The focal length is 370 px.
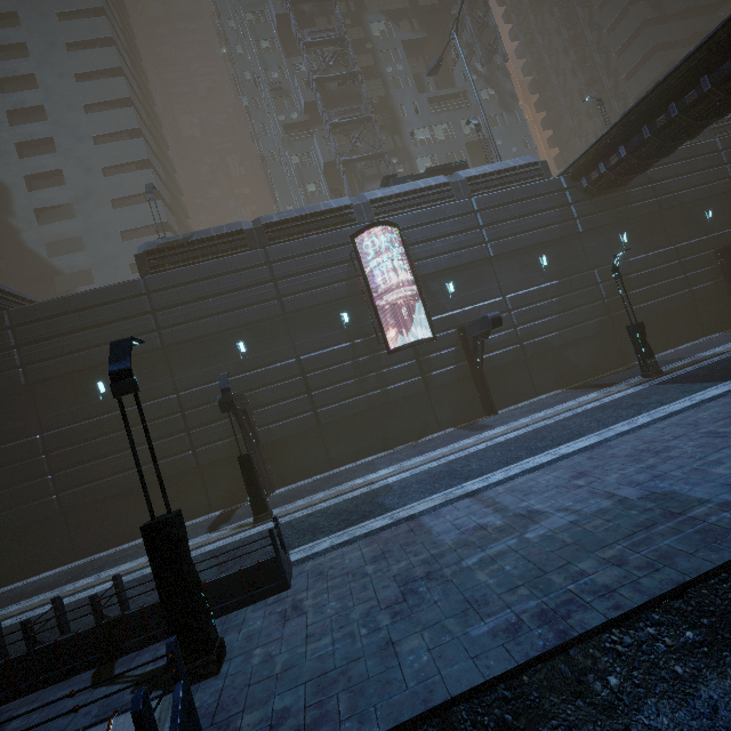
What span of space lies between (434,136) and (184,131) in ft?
167

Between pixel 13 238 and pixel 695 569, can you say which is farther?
pixel 13 238

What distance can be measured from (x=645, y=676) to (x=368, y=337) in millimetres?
16246

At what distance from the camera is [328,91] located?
3409cm

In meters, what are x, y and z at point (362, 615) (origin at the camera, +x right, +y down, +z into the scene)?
(-0.05, 4.06, 5.94)

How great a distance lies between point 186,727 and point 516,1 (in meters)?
79.4

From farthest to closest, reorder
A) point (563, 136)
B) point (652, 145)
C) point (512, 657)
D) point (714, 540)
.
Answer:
point (563, 136) > point (652, 145) > point (714, 540) > point (512, 657)

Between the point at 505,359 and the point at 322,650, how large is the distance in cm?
1760

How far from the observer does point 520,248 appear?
21062mm

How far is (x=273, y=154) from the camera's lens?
37.5 m

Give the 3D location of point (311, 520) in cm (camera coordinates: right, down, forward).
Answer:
(-172, 491, 1159)

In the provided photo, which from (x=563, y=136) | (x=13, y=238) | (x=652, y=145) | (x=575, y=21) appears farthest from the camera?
(x=563, y=136)

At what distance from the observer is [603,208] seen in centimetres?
2212

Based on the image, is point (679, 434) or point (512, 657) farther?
point (679, 434)

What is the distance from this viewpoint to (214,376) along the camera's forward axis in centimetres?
1809

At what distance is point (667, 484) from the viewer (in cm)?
692

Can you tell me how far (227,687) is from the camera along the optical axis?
528 cm

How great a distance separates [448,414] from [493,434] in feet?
15.6

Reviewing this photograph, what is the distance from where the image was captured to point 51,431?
657 inches

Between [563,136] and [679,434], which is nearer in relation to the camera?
[679,434]

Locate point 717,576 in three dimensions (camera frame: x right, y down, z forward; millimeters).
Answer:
(4440, 2655, 4605)

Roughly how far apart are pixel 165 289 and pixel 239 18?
36157 mm

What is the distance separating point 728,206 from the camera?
78.1ft
